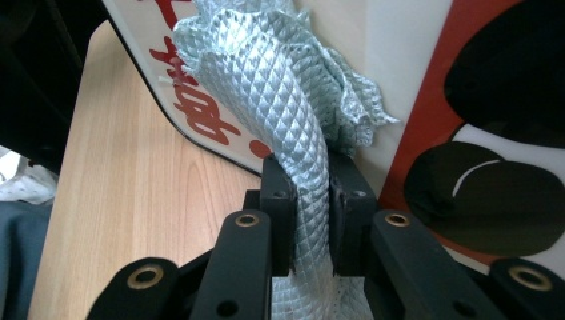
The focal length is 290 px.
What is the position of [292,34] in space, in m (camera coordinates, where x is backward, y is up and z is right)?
(-0.072, 0.031, 0.003)

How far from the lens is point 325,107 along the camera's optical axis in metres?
0.080

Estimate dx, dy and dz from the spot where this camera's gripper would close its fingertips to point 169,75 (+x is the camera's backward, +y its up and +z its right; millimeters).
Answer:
(-31, 49, -64)

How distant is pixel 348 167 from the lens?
0.085m

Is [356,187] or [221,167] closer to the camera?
[356,187]

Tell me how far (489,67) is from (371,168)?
0.040 meters

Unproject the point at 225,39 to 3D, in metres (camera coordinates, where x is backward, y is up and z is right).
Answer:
(-0.075, 0.031, -0.014)

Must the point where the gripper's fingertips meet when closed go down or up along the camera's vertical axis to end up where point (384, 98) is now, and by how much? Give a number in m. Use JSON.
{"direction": "up", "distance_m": 0.021}

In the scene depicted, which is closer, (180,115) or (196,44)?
(196,44)

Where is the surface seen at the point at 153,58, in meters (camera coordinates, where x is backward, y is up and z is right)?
(-0.141, 0.050, -0.063)

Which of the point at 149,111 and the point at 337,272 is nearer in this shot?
the point at 337,272

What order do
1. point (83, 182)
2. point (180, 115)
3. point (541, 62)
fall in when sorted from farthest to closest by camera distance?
1. point (83, 182)
2. point (180, 115)
3. point (541, 62)

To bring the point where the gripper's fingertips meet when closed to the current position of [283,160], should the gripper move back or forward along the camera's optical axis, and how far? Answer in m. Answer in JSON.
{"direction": "back", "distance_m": 0.028}

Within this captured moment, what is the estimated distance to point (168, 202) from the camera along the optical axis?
180 mm

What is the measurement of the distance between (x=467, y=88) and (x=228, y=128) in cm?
10.4

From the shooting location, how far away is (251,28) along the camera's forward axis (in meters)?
0.073

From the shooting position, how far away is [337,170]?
0.084 meters

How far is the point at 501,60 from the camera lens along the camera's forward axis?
0.054 m

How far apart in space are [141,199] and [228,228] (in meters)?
0.148

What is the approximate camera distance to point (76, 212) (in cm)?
20.8

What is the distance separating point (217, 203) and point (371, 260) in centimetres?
11.1

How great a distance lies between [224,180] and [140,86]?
145 millimetres

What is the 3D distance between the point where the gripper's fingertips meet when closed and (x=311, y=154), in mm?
34

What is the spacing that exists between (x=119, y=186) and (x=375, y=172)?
18.6cm

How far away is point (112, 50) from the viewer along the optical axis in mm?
306

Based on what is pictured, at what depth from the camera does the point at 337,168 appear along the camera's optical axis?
85 mm

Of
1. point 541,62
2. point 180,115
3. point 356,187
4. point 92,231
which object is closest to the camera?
point 541,62
